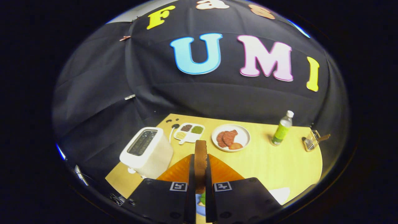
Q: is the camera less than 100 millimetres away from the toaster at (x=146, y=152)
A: no
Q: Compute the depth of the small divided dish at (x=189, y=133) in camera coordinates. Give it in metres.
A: 0.567 metres.
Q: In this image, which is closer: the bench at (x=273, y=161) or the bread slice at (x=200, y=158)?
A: Going with the bread slice.
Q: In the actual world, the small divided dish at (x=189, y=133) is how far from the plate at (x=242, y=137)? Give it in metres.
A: Roughly 0.296 metres in a straight line.
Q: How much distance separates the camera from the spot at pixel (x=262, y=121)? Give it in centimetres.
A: Roughly 64.9 centimetres from the viewpoint.
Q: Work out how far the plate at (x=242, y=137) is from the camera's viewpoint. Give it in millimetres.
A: It's about 515 millimetres away.
